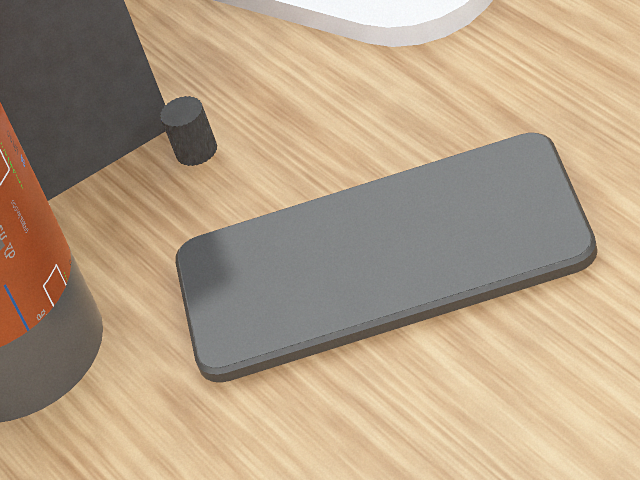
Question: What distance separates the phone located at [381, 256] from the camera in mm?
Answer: 746

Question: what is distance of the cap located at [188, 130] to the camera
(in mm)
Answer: 807

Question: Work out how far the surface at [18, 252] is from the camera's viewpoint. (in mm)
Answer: 699

